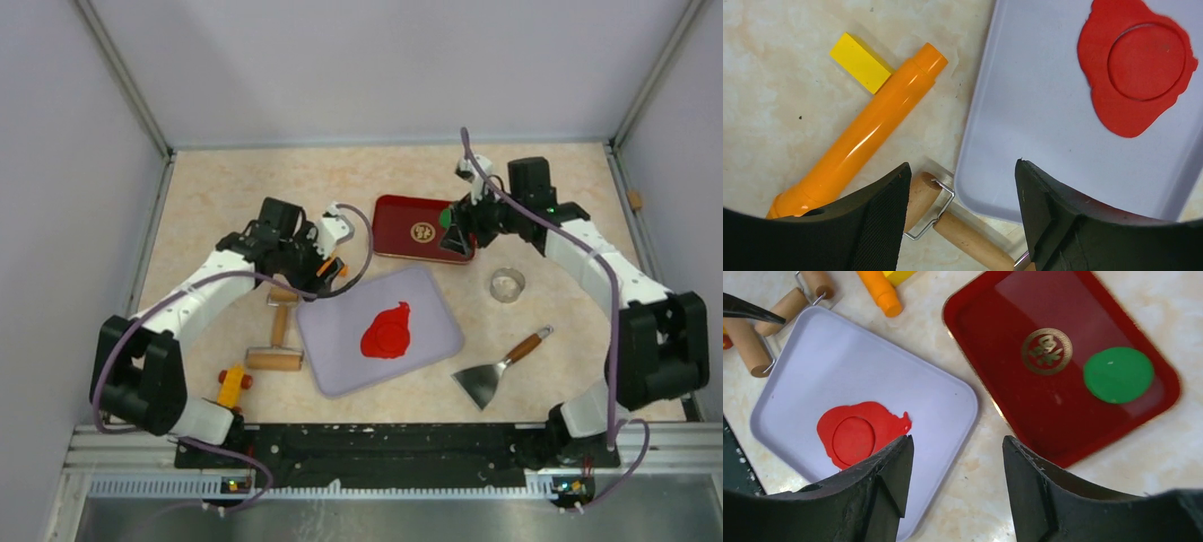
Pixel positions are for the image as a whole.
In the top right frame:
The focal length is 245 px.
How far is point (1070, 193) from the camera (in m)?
0.10
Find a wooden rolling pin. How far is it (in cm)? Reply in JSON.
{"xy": [965, 237], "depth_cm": 23.6}
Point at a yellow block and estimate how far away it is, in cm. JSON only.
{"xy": [860, 69], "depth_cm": 20.4}
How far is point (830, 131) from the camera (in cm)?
24.3
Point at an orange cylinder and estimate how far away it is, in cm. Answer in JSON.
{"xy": [870, 129], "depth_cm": 20.9}
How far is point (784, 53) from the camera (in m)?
0.23
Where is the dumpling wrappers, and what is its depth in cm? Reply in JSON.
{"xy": [1145, 61], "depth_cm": 21.1}
